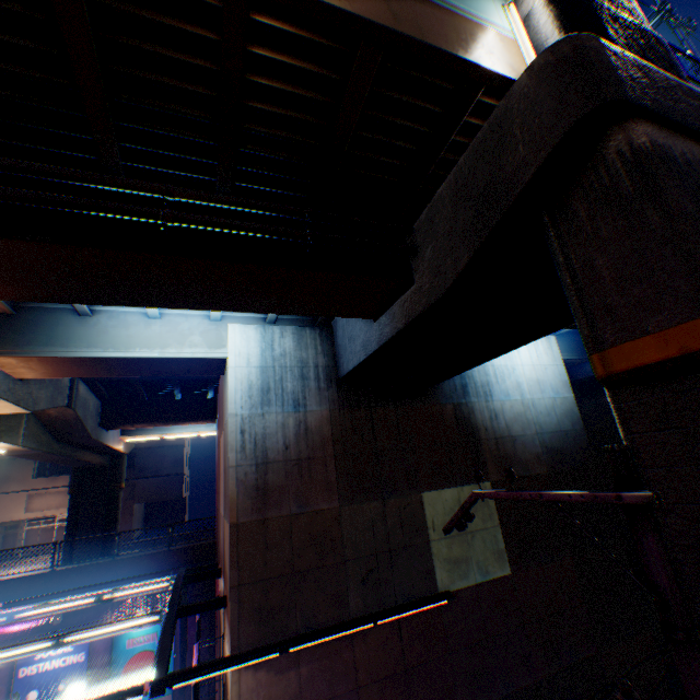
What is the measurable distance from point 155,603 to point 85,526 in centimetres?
1121

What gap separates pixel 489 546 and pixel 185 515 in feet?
137

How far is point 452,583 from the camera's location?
11.3m

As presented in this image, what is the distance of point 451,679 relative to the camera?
10297mm

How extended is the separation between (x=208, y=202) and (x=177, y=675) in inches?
364

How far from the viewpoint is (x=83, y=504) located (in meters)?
24.9

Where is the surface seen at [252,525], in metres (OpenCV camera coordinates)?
(-2.74, 4.92, 9.80)

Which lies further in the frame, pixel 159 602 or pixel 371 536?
pixel 159 602

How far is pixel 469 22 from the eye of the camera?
18.0ft

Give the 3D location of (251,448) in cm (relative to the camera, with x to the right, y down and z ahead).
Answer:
(-296, 296, 1048)

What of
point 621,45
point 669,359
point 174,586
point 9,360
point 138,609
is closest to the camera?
point 669,359

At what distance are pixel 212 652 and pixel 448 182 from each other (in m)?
23.3

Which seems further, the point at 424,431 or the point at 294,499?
the point at 424,431

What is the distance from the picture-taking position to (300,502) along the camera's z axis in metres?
10.5

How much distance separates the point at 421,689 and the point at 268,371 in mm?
10224

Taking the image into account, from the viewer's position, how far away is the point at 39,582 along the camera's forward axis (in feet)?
53.7

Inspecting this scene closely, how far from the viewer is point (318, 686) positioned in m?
9.11

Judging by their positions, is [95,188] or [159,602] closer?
[95,188]

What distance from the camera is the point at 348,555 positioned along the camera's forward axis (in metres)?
10.4

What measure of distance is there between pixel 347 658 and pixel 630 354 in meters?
10.5

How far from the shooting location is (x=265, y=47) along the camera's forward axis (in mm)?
4875

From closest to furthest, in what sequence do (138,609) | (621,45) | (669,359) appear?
(669,359) < (621,45) < (138,609)

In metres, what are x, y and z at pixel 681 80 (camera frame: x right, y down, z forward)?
(5.65, -4.59, 5.96)
